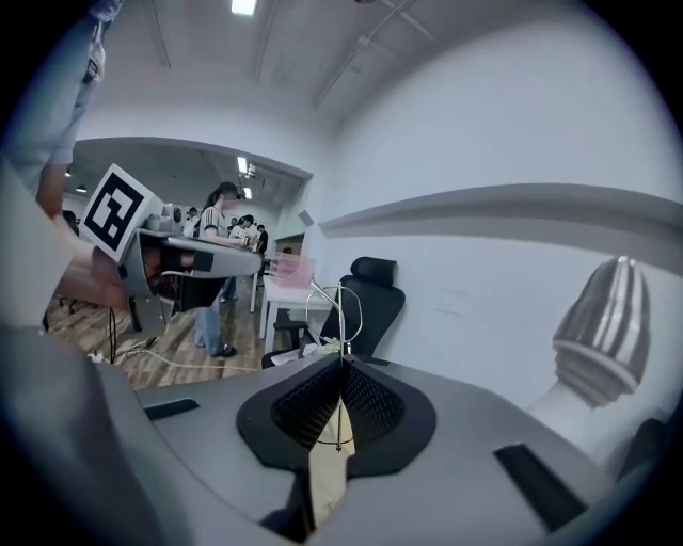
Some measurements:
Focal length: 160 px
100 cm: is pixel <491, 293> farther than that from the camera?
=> No.
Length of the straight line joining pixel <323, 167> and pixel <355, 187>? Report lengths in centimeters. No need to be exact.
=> 99 cm.
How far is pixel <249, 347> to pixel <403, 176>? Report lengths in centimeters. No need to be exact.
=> 207 cm.
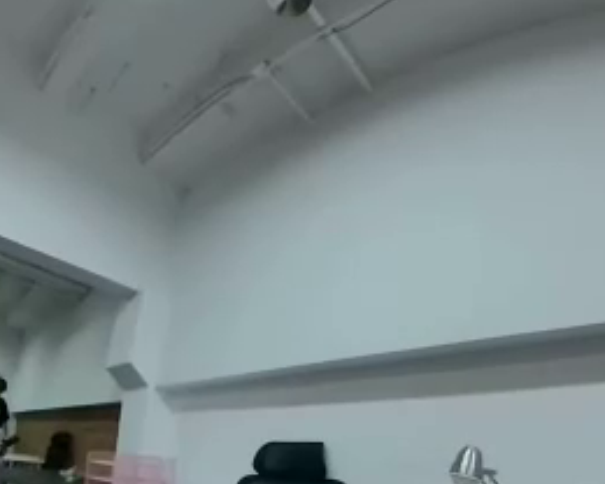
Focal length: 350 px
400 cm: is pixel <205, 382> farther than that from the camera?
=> No.
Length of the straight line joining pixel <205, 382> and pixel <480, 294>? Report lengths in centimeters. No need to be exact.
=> 143 cm.
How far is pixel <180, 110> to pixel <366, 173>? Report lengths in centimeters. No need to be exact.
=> 153 cm.
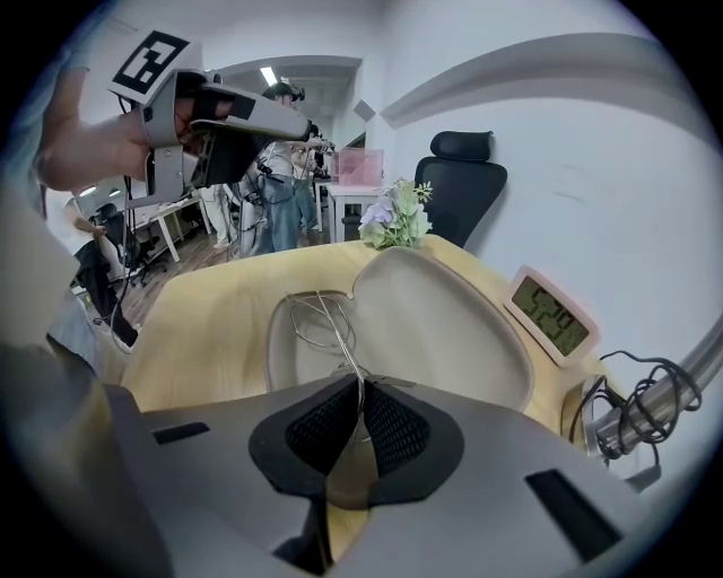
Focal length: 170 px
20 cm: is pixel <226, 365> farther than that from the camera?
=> No.
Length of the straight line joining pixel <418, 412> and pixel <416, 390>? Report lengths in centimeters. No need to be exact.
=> 2 cm.
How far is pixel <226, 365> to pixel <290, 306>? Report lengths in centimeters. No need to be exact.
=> 8 cm.
